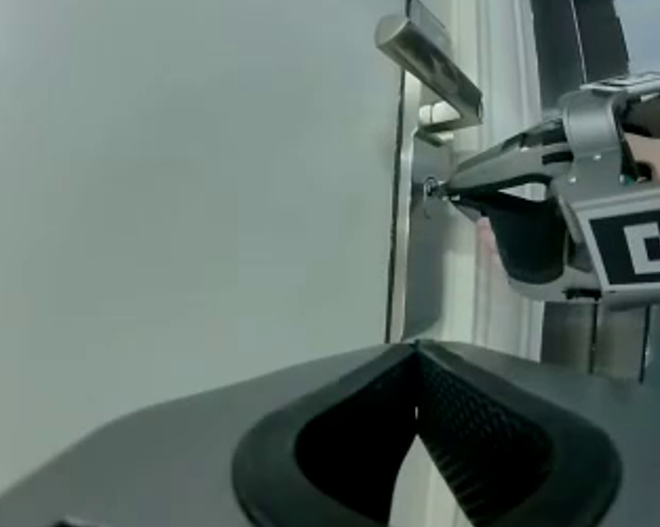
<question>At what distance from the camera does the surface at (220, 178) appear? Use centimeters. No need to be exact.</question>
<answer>Its depth is about 16 cm.</answer>
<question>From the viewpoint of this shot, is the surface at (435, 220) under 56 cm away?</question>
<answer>yes</answer>
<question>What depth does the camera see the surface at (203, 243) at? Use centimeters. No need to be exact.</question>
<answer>16 cm or so.</answer>
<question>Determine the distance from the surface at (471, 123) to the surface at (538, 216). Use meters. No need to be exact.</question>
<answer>Roughly 0.11 m.</answer>
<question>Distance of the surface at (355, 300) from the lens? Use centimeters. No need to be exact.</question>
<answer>Roughly 23 cm.</answer>
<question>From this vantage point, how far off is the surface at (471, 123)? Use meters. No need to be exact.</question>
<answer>The surface at (471, 123) sits about 0.22 m away.</answer>
